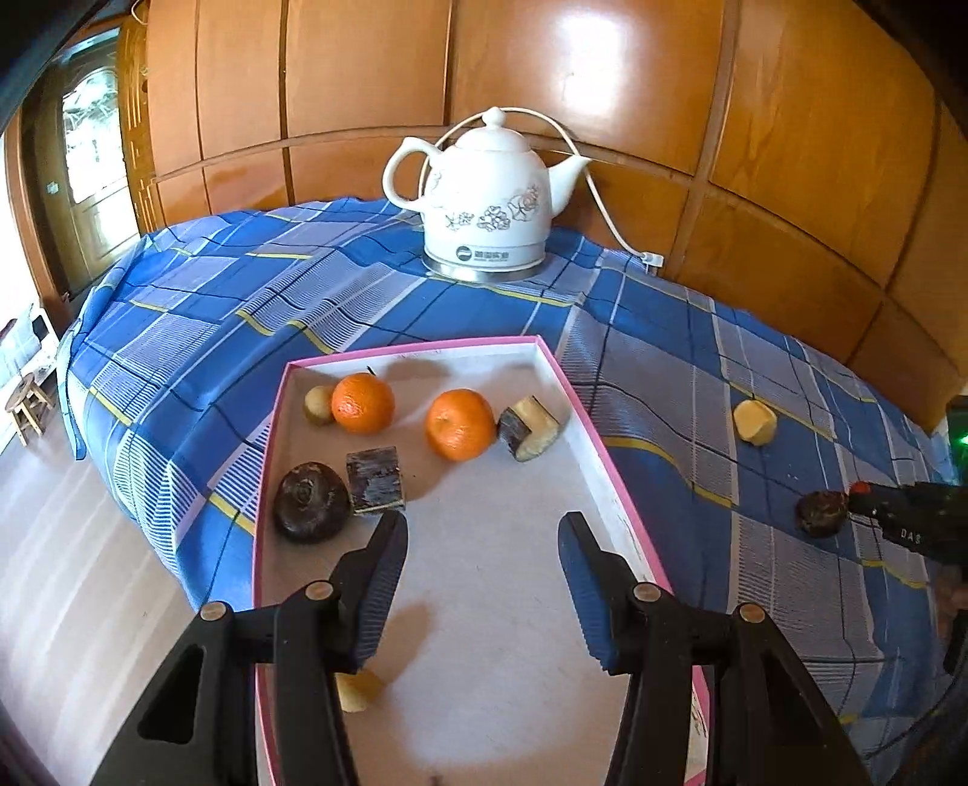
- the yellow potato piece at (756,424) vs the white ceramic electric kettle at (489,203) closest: The yellow potato piece.
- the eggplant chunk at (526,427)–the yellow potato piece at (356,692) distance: 16.1 cm.
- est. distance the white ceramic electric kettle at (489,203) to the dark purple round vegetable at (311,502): 31.8 cm.
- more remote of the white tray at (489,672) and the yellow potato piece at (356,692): The white tray.
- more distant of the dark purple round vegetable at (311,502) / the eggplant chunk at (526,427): The eggplant chunk.
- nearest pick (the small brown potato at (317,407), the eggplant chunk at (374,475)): The eggplant chunk.
